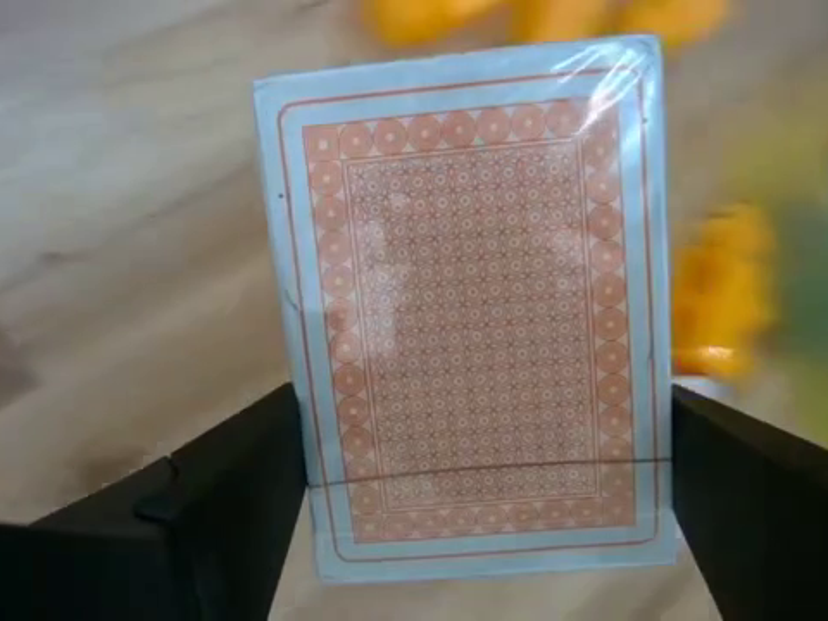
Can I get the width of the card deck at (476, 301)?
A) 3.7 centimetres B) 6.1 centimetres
B) 6.1 centimetres
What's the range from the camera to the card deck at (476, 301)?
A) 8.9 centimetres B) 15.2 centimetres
A) 8.9 centimetres
